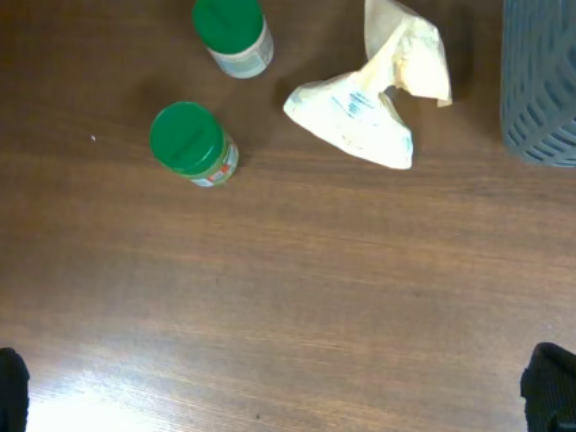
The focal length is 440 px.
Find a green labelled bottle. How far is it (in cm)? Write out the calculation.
Position in the image: (193, 147)
Edges: (160, 112), (226, 179)
Apparent span = √((226 − 160)² + (179 − 112)²) = 94 px
Physical span ≈ 9.4 cm
Distance = focal length × physical span / apparent span = 440 × 9.4 / 94 = 44.0 cm
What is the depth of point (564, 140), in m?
0.32
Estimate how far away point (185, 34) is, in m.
0.52
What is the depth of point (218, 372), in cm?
46.1
